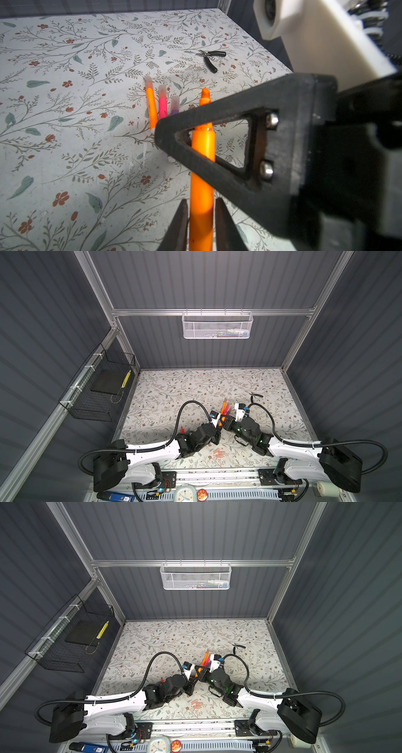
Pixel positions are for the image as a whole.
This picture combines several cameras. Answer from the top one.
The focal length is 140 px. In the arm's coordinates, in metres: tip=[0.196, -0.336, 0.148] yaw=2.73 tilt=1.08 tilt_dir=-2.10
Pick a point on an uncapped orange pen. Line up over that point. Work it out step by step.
Uncapped orange pen: pixel (203, 152)
Where the gripper would land: (200, 207)
Offset right in the image ≈ -0.005 m, ignoring height (the point only appears right of the landing spot because of the viewpoint)
Offset up in the image ≈ 0.023 m
Image right, in the arm's axes = (cos(yaw), sin(yaw)) = (cos(2.73), sin(2.73)) = (-0.916, 0.400)
Image up, in the arm's axes = (-sin(yaw), cos(yaw)) = (-0.400, -0.916)
Move = offset right × image right + offset up × image up = -0.005 × (-0.916, 0.400) + 0.023 × (-0.400, -0.916) = (-0.005, -0.023) m
New position = tip + move = (0.196, -0.336) + (-0.005, -0.023) = (0.191, -0.359) m
Distance to move = √((-0.005)² + (-0.023)²) = 0.024 m
Lined up already (within 0.02 m)? 0.024 ≥ 0.02, so no
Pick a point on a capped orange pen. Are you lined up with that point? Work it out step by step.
Capped orange pen: pixel (151, 105)
Where the gripper would land: (200, 207)
Offset right in the image ≈ -0.070 m
Offset up in the image ≈ 0.172 m
Image right, in the arm's axes = (cos(yaw), sin(yaw)) = (cos(2.73), sin(2.73)) = (-0.916, 0.400)
Image up, in the arm's axes = (-sin(yaw), cos(yaw)) = (-0.400, -0.916)
Move = offset right × image right + offset up × image up = -0.070 × (-0.916, 0.400) + 0.172 × (-0.400, -0.916) = (-0.005, -0.186) m
New position = tip + move = (0.196, -0.336) + (-0.005, -0.186) = (0.191, -0.522) m
Distance to move = √((-0.005)² + (-0.186)²) = 0.186 m
Lined up (within 0.02 m)? 0.186 ≥ 0.02, so no
